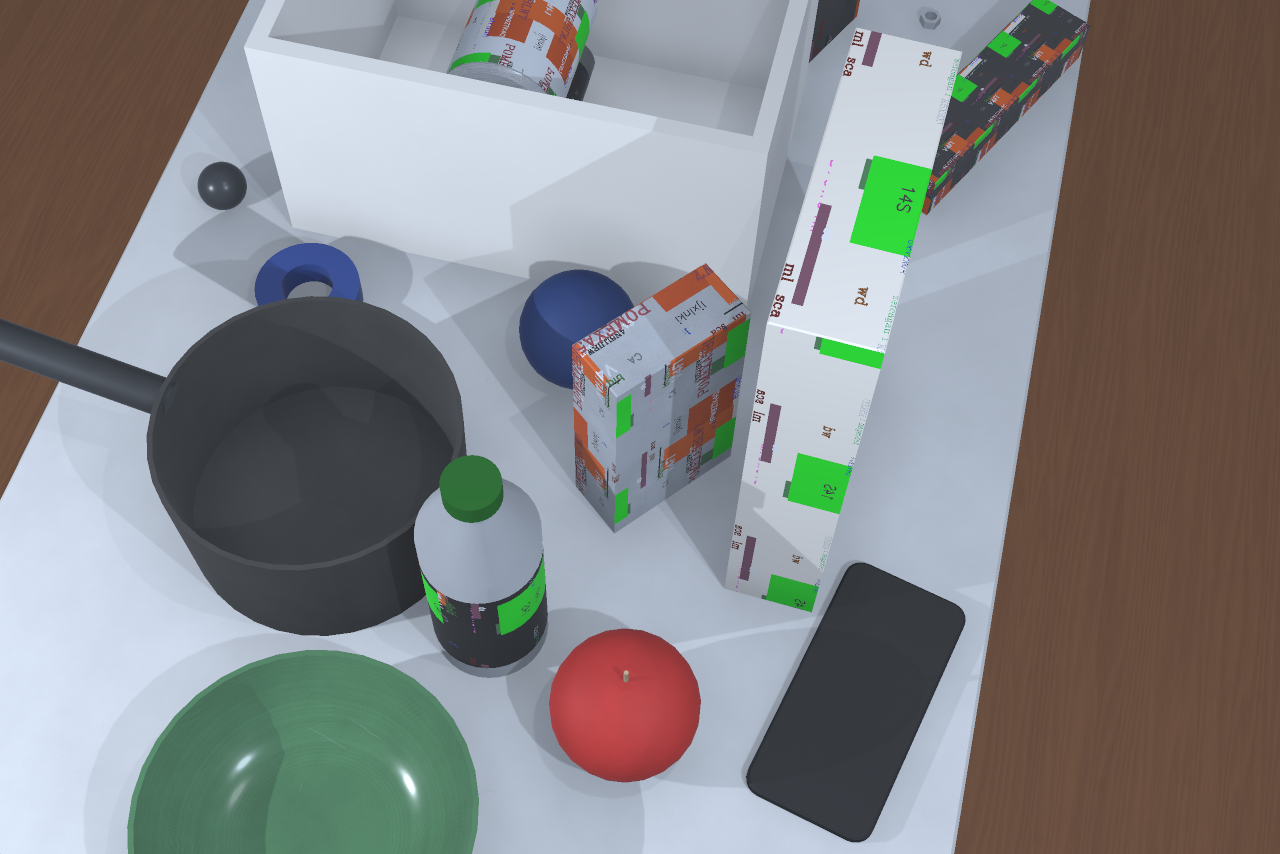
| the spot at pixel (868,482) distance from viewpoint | 996 mm |
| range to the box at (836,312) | 717 mm |
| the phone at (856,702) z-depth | 919 mm |
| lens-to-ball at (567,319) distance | 966 mm |
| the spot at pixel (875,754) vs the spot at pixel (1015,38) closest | the spot at pixel (875,754) |
